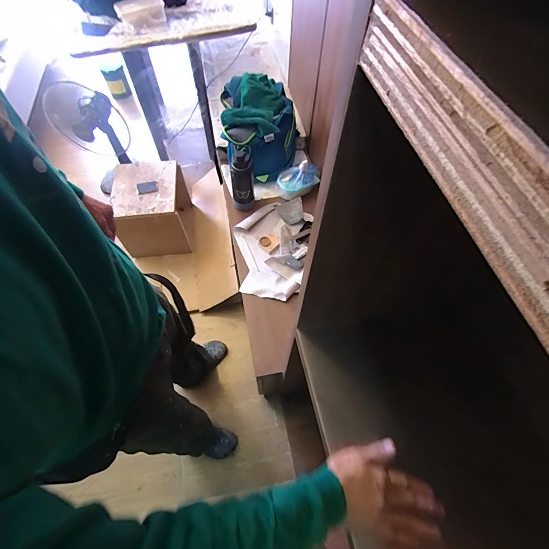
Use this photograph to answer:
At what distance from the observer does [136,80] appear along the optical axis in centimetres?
150.5

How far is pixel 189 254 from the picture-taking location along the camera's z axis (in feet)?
5.103

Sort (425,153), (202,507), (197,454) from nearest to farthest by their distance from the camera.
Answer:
(425,153)
(202,507)
(197,454)

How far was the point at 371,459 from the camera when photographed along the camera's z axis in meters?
0.429

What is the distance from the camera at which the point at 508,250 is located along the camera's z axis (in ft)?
0.362

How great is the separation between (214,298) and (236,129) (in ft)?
2.304

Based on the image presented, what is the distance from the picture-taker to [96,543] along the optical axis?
21.3 centimetres

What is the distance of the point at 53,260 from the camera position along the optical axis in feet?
0.799

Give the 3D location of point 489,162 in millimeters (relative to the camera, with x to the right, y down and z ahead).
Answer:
(77, -40, 114)

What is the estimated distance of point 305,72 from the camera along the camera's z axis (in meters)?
1.238

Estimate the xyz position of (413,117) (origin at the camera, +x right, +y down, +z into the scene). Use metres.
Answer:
(0.066, -0.074, 0.151)

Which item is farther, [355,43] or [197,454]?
[197,454]

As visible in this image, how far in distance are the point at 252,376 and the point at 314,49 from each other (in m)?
1.272

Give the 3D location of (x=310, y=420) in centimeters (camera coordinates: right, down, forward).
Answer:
(13.1, 54.5, 111.0)

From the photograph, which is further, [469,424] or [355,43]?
[355,43]

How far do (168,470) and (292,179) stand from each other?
122.6 cm

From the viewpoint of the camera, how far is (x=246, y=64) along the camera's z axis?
1710 millimetres

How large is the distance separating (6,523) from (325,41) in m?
1.329

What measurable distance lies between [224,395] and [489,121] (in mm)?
1309

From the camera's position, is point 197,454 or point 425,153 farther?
point 197,454

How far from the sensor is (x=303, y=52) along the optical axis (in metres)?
1.205

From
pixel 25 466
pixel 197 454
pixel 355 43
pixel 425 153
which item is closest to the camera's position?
pixel 425 153

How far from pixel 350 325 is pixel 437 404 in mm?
182
